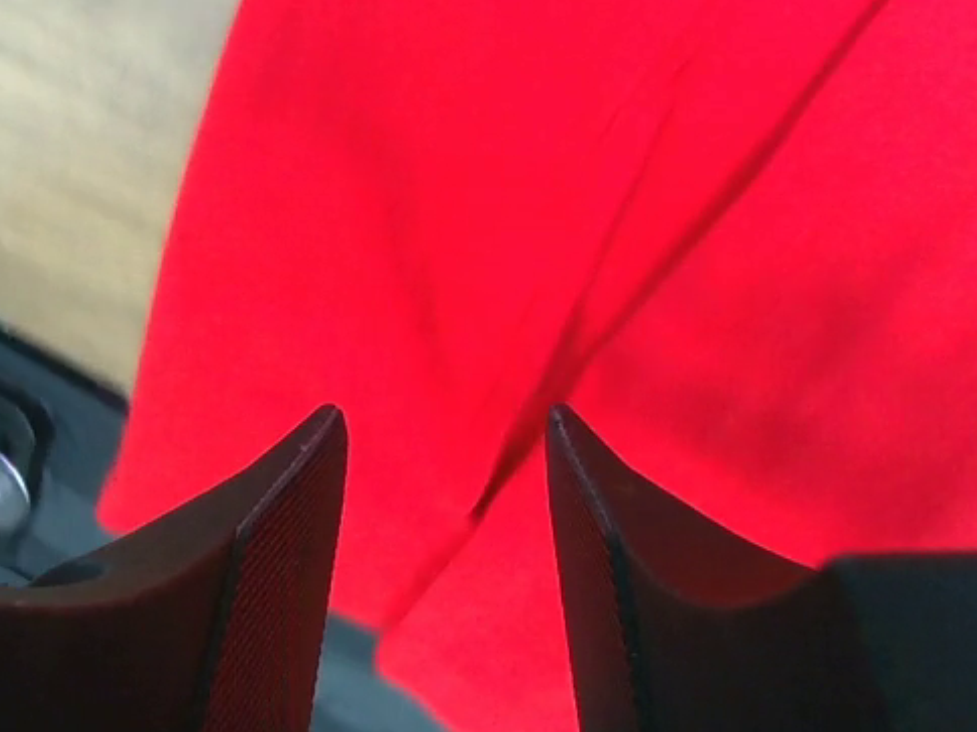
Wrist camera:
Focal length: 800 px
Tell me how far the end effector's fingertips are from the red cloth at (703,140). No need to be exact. Approx. 10 centimetres
